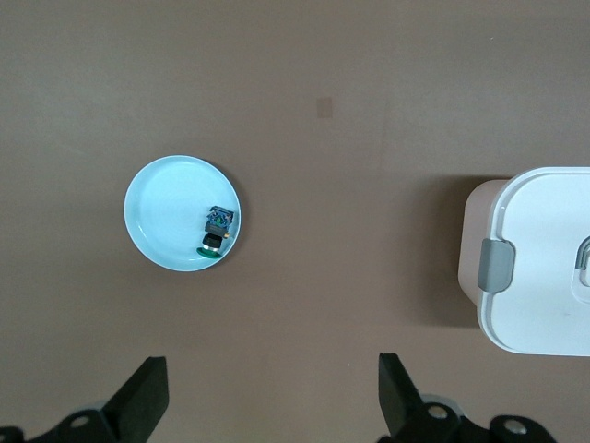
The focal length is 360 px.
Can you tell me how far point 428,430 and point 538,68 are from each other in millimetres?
619

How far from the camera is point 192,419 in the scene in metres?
0.649

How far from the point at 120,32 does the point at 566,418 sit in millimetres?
985

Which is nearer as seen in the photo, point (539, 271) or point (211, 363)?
point (539, 271)

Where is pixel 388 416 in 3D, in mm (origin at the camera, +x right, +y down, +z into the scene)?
(34, 71, 132)

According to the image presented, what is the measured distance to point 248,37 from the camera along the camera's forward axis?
531mm

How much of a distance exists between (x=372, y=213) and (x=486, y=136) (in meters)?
0.211

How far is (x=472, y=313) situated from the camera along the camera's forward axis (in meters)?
0.604

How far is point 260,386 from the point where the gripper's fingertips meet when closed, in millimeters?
524

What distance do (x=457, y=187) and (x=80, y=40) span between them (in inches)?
24.57

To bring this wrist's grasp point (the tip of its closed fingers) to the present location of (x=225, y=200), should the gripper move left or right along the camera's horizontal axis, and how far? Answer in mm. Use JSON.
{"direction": "left", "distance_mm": 105}

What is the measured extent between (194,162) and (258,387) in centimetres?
40.4

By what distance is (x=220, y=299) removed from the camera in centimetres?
60.7

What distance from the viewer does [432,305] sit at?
60.2 cm

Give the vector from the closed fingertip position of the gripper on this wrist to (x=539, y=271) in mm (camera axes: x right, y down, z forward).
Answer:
(306, -6, 269)

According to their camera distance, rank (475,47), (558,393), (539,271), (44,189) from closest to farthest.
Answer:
1. (539,271)
2. (475,47)
3. (44,189)
4. (558,393)

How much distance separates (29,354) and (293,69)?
2.193 ft

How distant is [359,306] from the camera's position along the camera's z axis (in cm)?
60.5

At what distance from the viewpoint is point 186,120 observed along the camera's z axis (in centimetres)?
55.4

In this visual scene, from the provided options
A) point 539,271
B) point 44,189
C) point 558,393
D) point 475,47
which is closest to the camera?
point 539,271

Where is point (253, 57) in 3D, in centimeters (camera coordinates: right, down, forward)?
(-6.6, -25.3, 53.6)

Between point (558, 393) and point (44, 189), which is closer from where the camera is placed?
point (44, 189)

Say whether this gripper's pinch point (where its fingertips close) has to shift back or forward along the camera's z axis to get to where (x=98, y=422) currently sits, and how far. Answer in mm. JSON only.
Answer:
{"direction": "back", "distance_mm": 62}

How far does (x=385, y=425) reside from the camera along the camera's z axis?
64.5cm

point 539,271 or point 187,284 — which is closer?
point 539,271

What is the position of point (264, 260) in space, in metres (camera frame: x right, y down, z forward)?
(-0.056, 0.058, 0.593)

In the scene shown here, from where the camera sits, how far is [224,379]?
63.4 centimetres
